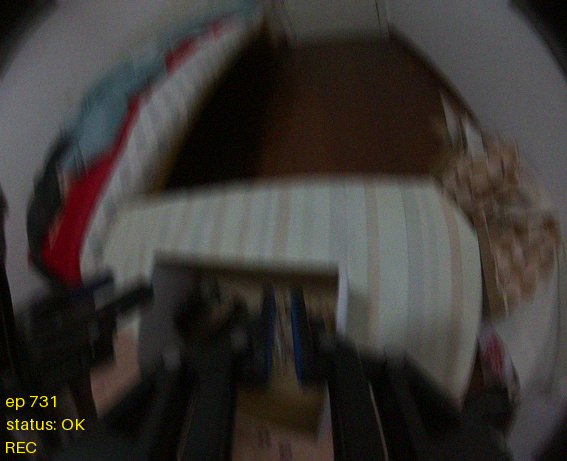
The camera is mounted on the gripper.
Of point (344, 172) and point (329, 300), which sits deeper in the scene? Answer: point (344, 172)
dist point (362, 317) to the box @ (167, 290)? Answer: roughly 0.189 metres
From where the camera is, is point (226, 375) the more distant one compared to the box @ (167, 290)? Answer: no
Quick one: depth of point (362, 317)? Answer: roughly 0.175 metres
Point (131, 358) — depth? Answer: roughly 0.234 metres
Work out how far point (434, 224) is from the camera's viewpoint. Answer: roughly 0.172 metres
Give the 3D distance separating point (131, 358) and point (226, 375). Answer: roughly 0.305 metres
